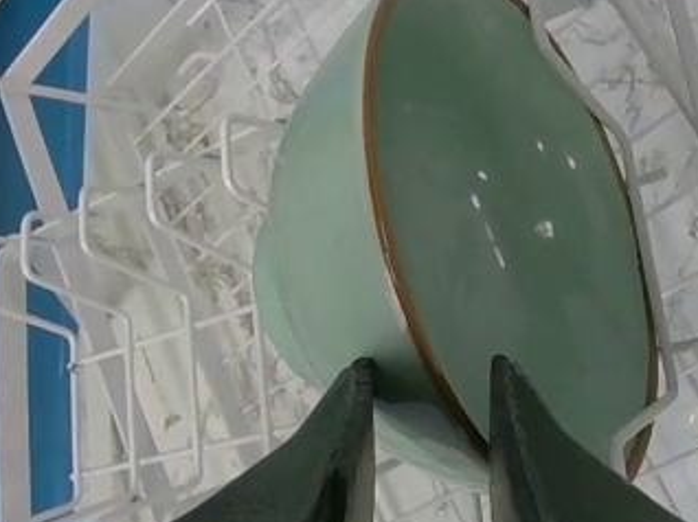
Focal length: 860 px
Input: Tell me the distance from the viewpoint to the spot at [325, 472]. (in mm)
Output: Around 96 millimetres.
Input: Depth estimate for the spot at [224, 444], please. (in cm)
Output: Around 48.5 centimetres.
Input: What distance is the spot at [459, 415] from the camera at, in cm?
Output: Approximately 14.4 centimetres.
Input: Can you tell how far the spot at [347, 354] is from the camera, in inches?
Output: 6.2 inches.
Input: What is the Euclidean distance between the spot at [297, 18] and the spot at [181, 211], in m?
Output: 0.134 metres or so.
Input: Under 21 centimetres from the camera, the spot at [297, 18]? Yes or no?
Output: No.
